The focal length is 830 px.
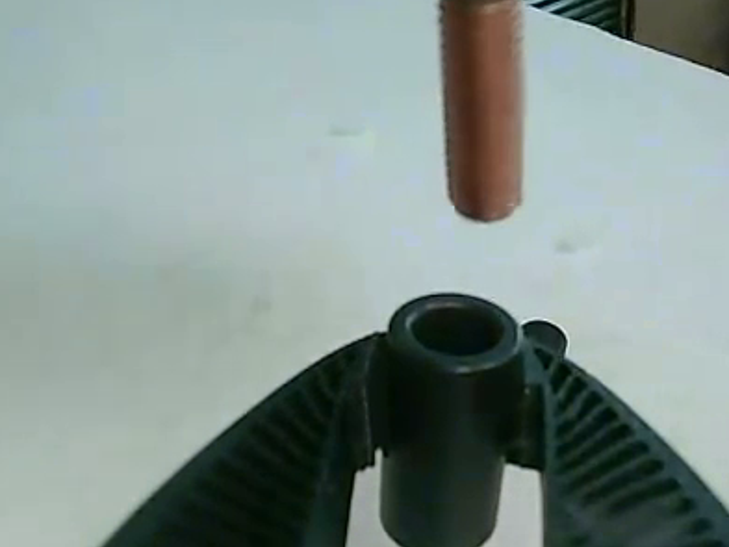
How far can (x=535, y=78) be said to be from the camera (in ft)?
1.524

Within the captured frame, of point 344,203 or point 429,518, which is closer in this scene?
point 429,518

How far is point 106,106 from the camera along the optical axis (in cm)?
44.2

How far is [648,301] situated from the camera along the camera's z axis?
31.3cm

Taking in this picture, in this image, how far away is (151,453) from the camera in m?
0.267

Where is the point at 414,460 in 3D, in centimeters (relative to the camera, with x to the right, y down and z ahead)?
(0.8, 3.0, 13.5)

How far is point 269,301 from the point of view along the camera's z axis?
320 millimetres

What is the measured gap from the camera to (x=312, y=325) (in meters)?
0.309

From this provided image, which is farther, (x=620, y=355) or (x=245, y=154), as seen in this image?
(x=245, y=154)

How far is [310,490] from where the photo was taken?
3.94 inches

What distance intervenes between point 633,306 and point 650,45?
0.993 metres

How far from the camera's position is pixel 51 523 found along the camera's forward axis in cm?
24.9

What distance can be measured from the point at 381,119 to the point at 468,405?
1.051 ft

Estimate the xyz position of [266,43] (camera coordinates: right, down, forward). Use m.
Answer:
(-0.058, -0.137, 0.504)

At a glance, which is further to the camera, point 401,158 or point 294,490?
point 401,158

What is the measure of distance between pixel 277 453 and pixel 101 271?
0.808 ft

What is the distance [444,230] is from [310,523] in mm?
265

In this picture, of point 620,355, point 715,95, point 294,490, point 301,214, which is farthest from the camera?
point 715,95

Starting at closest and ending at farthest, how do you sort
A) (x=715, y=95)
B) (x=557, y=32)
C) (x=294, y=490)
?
(x=294, y=490) < (x=715, y=95) < (x=557, y=32)

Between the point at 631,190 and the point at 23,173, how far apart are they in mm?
273

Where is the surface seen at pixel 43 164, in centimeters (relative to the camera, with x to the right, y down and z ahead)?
(-14.3, -5.0, 39.9)

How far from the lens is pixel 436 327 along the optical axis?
0.456 ft
